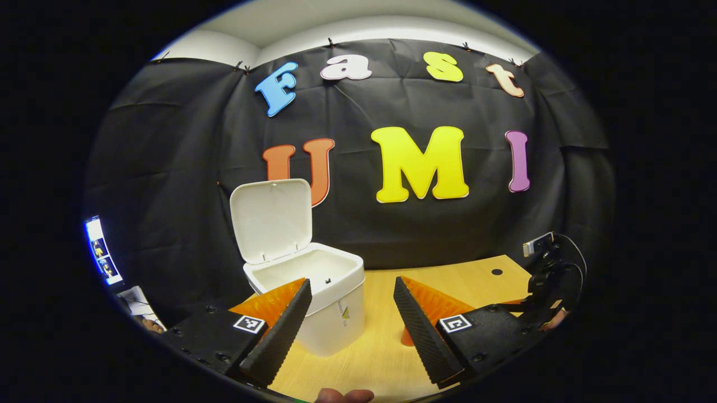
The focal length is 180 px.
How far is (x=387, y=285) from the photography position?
1.972 ft

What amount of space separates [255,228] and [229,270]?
2.121 feet

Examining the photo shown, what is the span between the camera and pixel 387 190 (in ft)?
2.05

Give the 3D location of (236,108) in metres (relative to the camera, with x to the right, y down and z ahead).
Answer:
(-0.617, -0.569, 0.616)

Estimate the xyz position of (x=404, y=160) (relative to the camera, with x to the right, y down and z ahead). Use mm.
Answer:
(166, -188, 595)

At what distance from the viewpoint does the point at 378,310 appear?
0.47m

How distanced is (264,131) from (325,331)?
84.1cm

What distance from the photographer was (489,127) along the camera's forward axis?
49.9 centimetres

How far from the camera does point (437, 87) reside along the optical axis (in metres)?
0.53

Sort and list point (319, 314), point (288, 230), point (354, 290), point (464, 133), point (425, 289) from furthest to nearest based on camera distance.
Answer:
point (464, 133) > point (288, 230) > point (354, 290) > point (319, 314) > point (425, 289)

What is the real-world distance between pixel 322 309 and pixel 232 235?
741 mm

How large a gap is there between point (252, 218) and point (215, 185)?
0.59m

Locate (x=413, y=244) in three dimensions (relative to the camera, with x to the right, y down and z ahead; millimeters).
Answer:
(215, 164, 655)

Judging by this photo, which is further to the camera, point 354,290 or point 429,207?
point 429,207

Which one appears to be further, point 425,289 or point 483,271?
point 483,271

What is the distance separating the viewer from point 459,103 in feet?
1.69

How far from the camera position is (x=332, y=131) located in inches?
24.55

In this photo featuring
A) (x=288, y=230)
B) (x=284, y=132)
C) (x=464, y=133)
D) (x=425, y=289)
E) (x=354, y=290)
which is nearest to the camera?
(x=425, y=289)

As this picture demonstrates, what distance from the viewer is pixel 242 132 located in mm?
645

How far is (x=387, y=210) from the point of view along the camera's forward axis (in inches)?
25.14

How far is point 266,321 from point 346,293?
24.2 centimetres

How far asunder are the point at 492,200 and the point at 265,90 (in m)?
1.17

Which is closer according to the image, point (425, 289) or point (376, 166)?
point (425, 289)
